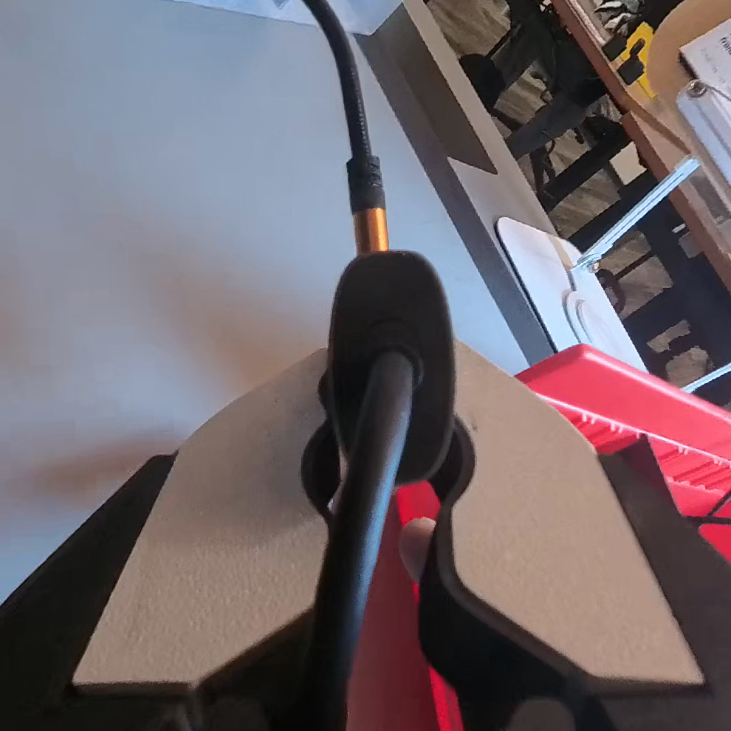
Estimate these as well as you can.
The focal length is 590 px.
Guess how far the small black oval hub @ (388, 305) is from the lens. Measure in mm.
It's 82 mm away.
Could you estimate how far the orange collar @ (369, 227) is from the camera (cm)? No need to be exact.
About 12 cm.
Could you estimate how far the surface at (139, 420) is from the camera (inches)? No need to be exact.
It's about 8 in away.
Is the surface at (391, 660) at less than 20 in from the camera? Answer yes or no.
yes
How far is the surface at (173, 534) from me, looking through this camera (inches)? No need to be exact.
It's roughly 3 in from the lens.
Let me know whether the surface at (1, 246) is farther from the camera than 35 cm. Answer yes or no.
no
